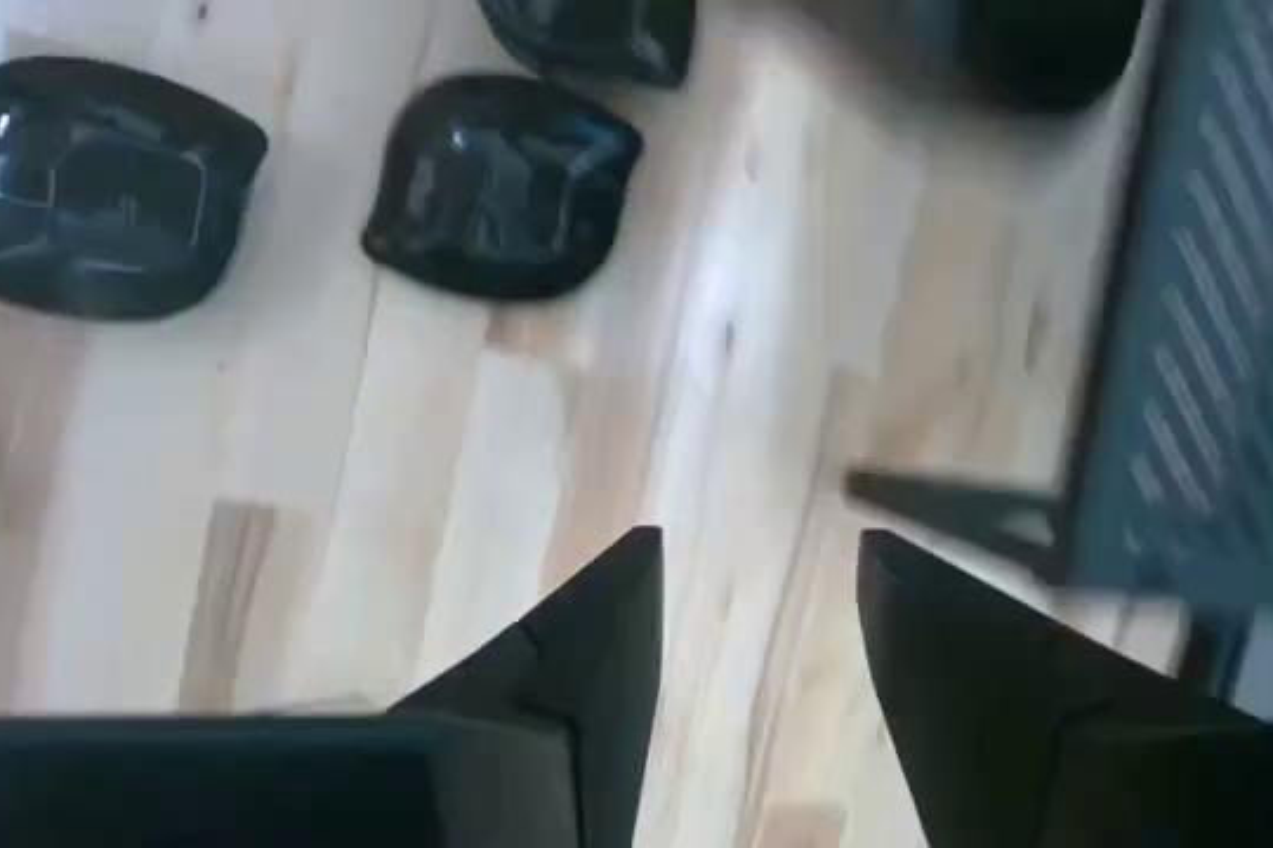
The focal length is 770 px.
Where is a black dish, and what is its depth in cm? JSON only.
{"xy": [597, 36], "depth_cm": 29.2}
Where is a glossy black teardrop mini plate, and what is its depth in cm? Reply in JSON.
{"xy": [100, 161], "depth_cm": 25.9}
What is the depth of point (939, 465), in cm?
37.7
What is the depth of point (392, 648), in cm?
31.9
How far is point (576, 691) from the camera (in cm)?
6.2
